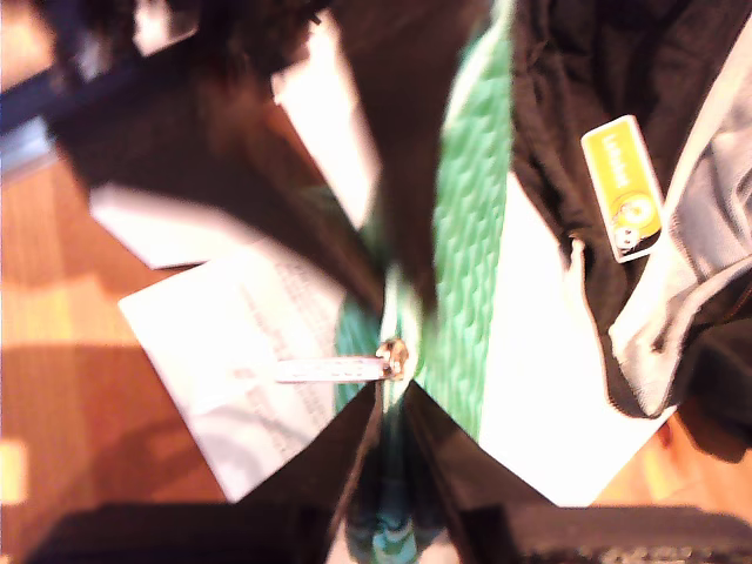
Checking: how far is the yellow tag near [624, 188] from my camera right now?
The camera is 368 millimeters from the yellow tag near [624, 188].
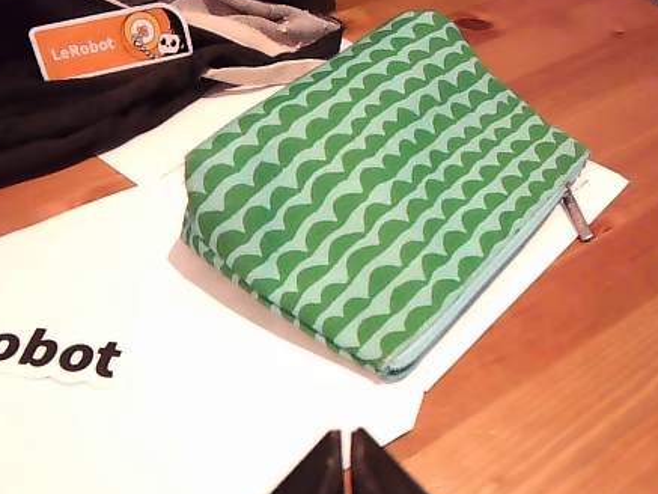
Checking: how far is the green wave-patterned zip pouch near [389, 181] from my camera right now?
The camera is 340 millimeters from the green wave-patterned zip pouch near [389, 181].
